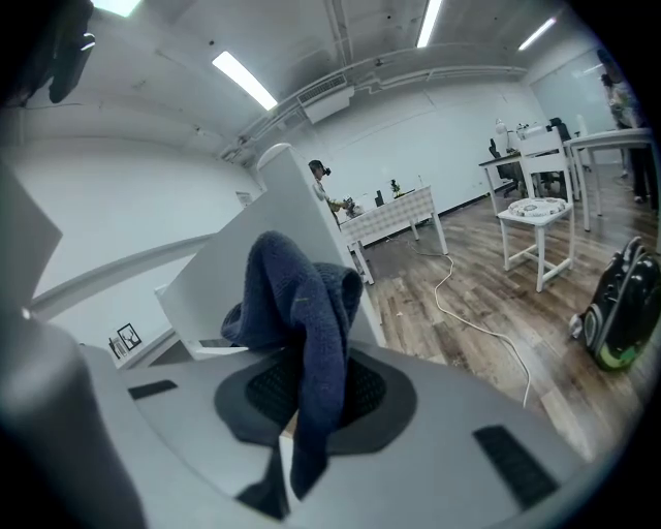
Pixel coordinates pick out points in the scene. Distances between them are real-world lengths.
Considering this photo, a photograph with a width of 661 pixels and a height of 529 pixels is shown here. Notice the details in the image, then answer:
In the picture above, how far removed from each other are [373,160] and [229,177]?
2.738 metres

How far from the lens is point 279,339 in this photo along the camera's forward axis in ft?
0.227

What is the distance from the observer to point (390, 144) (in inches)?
95.05

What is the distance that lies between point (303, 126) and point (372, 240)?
9.080ft

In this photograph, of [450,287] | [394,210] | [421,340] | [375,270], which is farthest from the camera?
[375,270]

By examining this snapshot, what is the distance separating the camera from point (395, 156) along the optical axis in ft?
8.109

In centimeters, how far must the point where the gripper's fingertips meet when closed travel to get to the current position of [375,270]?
196.7

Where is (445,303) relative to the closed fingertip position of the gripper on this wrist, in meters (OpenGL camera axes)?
(0.818, -0.211, -0.778)

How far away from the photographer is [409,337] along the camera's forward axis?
82.2 centimetres

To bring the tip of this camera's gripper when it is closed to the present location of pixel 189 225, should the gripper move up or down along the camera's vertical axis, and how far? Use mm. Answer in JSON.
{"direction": "up", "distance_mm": 521}

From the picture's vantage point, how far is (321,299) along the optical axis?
6.1 cm

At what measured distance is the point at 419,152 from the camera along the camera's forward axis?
232.6 centimetres

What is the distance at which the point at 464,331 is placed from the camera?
0.644 meters

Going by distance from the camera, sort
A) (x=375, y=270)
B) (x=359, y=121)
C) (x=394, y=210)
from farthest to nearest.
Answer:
(x=359, y=121) → (x=375, y=270) → (x=394, y=210)

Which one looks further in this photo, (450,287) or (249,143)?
(249,143)

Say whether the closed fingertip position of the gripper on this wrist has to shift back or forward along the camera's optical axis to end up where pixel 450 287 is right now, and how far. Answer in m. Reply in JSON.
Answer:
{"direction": "forward", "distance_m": 0.870}

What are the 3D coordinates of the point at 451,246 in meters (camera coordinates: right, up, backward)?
(1.412, 0.196, -1.460)

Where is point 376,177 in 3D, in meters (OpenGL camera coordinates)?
(0.977, 1.651, -2.674)

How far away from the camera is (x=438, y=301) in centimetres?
93.7

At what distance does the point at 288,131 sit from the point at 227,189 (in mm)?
1783

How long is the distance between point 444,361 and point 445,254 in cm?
119.5

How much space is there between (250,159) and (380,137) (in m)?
2.791

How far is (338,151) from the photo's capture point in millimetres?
2666

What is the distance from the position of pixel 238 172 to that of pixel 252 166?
1.434 ft

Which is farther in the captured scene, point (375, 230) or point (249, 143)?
point (249, 143)

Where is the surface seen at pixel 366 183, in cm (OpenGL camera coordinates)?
(78.6, 154.4, -275.1)

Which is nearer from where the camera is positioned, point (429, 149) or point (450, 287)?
point (450, 287)
